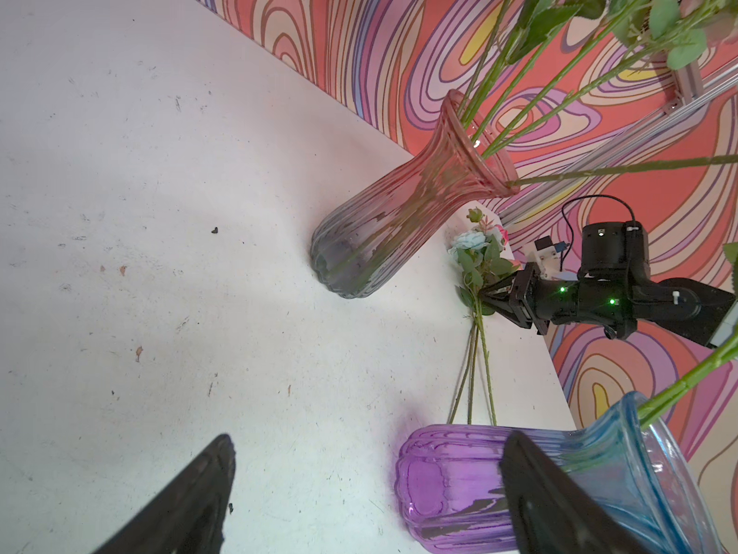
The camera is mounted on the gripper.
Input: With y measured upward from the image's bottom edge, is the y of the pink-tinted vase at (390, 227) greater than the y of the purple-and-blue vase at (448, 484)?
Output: Yes
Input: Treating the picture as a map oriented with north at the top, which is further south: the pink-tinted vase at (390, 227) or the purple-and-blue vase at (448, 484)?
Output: The purple-and-blue vase
